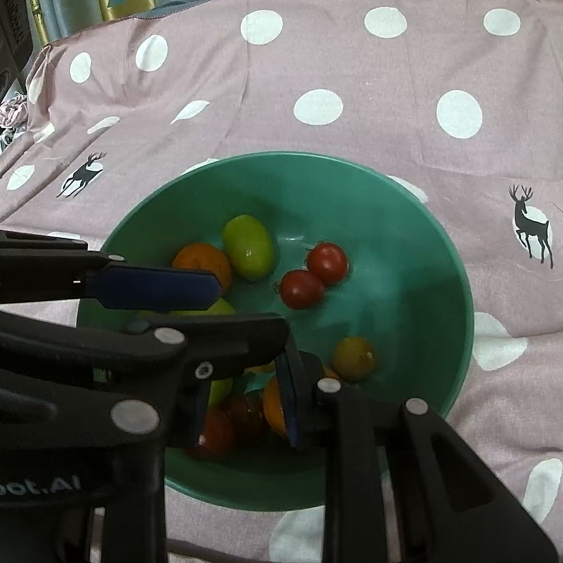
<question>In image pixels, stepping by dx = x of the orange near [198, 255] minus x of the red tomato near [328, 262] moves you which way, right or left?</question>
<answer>left</answer>
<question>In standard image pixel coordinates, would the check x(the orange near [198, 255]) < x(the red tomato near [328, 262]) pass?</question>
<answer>yes</answer>
